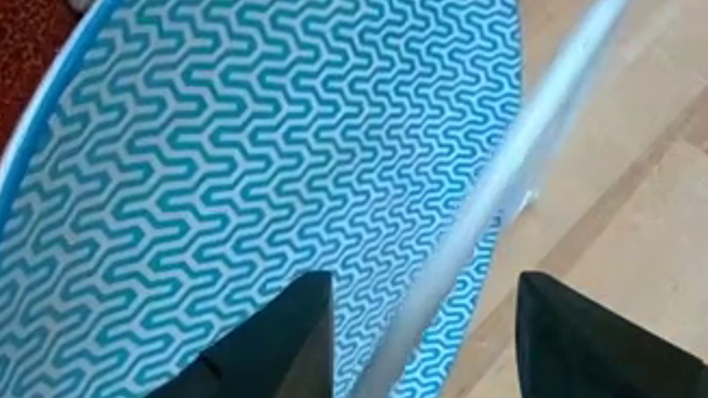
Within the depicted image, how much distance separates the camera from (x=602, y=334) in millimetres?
83

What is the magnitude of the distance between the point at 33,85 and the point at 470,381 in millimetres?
199

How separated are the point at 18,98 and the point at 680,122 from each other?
333 millimetres

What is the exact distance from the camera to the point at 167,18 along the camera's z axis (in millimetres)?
112

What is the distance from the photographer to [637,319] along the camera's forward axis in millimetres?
312

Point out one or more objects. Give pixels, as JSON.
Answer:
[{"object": "rack wire", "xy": [509, 193]}]

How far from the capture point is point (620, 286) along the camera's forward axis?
320mm

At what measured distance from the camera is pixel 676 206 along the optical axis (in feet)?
1.144

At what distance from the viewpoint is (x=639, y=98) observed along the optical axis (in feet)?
1.264

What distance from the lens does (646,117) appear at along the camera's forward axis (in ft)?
1.239

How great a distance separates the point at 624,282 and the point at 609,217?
3.4cm

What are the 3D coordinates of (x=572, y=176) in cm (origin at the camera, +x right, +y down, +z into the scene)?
(10.8, -1.1, 35.0)

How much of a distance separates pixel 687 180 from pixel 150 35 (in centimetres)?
32.0

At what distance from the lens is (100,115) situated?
108mm

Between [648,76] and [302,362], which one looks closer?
[302,362]

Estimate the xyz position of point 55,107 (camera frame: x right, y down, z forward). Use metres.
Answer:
(-0.044, -0.013, 0.101)
